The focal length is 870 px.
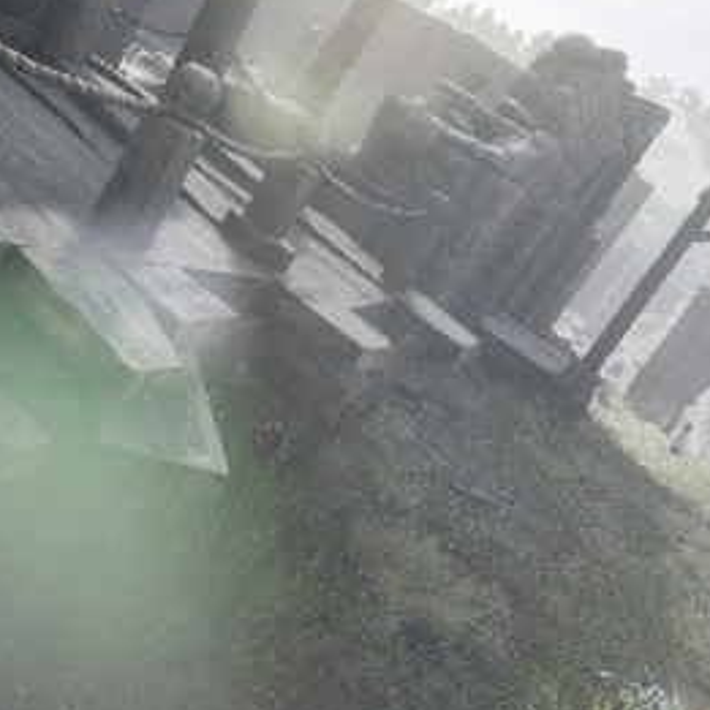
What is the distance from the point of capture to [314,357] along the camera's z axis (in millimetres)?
4677

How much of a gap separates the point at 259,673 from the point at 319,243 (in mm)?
3057

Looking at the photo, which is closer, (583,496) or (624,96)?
(583,496)

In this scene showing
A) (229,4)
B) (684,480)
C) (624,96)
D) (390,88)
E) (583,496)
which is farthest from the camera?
(390,88)

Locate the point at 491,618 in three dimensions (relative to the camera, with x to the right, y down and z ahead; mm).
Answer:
(1019, 2009, 7729)

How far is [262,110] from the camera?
9.14 m

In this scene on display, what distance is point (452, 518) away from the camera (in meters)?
8.79

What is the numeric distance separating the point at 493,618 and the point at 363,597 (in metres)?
1.58

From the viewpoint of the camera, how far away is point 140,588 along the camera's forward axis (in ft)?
16.5

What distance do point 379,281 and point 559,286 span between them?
21.6 meters

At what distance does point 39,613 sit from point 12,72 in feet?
9.49

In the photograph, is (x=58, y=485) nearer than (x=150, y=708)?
No

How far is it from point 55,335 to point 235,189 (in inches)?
171

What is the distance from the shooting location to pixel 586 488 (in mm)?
13237

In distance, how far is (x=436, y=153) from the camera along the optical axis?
8.32m

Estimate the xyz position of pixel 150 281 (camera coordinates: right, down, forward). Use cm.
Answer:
(-77, -28, 321)

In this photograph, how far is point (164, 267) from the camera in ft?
11.4

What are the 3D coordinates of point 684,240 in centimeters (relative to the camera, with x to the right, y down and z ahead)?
(528, -199, 1499)

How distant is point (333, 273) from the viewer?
247 inches

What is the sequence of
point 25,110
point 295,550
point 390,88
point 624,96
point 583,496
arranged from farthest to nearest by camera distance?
point 390,88
point 624,96
point 583,496
point 295,550
point 25,110

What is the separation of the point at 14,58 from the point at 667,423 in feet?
99.3

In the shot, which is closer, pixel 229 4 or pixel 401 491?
pixel 229 4

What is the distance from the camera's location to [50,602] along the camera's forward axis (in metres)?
4.60
